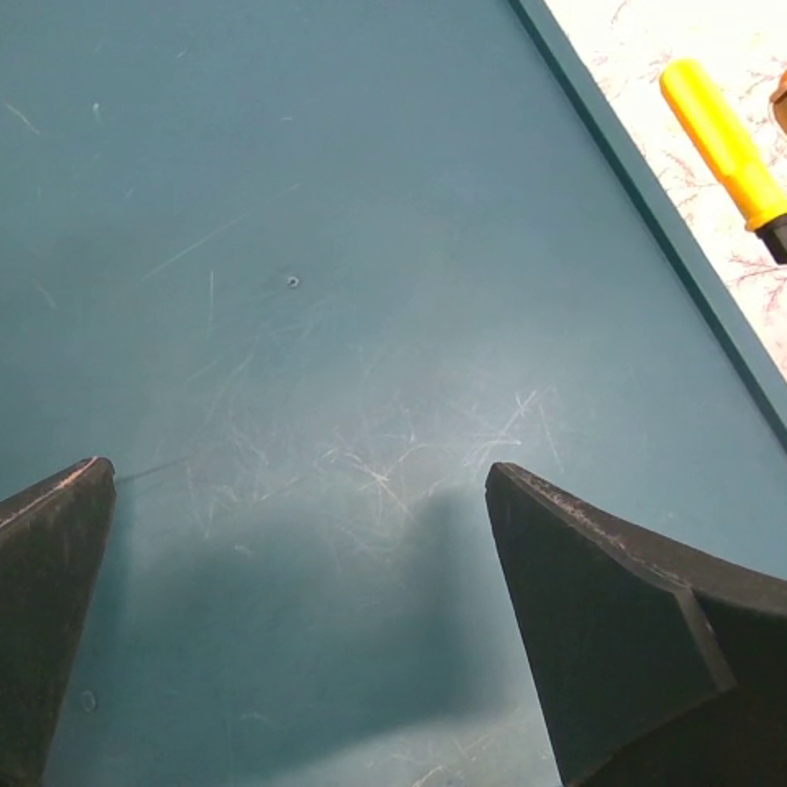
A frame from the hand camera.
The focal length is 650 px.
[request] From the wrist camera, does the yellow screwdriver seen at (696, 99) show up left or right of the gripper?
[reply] Right
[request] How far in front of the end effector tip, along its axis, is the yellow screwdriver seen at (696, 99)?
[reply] 0.190 metres
